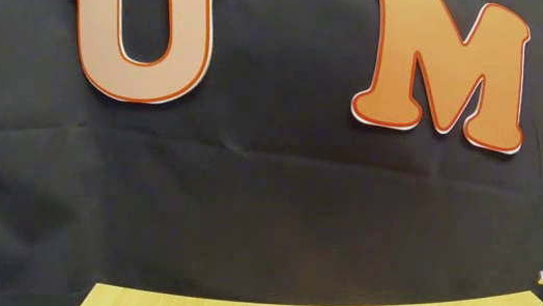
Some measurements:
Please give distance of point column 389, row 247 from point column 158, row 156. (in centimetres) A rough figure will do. 47 centimetres
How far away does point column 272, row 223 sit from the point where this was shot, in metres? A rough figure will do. 0.57 metres
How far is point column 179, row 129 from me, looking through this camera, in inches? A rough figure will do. 21 inches
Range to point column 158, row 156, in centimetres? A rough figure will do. 54 centimetres
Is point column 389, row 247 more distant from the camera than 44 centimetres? yes
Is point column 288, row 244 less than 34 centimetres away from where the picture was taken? no
